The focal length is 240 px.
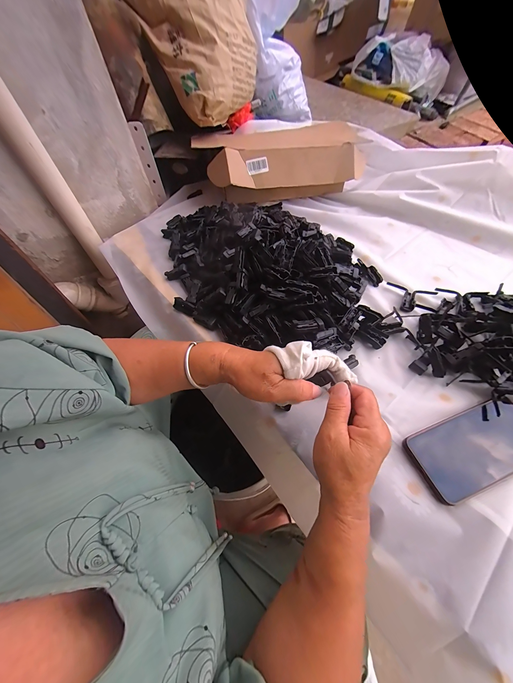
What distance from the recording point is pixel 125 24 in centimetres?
51.5

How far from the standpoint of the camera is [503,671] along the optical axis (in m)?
0.20

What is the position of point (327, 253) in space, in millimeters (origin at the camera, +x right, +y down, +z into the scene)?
(130, -161, 437)

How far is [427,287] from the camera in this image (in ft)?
1.53

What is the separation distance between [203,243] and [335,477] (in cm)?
47.2

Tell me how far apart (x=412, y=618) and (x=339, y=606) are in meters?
0.10

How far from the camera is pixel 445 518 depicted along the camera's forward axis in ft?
0.87

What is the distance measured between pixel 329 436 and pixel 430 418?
0.640ft

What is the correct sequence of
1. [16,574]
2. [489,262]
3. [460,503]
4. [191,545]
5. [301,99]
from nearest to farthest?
[16,574]
[191,545]
[460,503]
[489,262]
[301,99]

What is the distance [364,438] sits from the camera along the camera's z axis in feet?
0.70

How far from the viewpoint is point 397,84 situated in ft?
3.62

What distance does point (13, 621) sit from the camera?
0.417ft

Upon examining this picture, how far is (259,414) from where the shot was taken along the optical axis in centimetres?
34.7

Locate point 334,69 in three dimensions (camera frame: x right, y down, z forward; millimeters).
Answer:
(437, -1519, 1332)

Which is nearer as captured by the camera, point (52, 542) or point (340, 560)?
point (52, 542)

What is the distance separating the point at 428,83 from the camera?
44.06 inches

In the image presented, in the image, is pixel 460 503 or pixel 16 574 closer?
pixel 16 574

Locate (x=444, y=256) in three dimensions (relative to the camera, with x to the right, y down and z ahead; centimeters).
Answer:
(39.4, -17.8, 50.1)

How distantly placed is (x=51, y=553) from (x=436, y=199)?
2.713 feet

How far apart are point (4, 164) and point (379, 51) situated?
157.2cm

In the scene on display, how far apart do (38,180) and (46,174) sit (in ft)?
0.07

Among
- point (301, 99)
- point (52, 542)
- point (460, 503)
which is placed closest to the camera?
point (52, 542)

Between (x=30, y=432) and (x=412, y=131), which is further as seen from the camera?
(x=412, y=131)
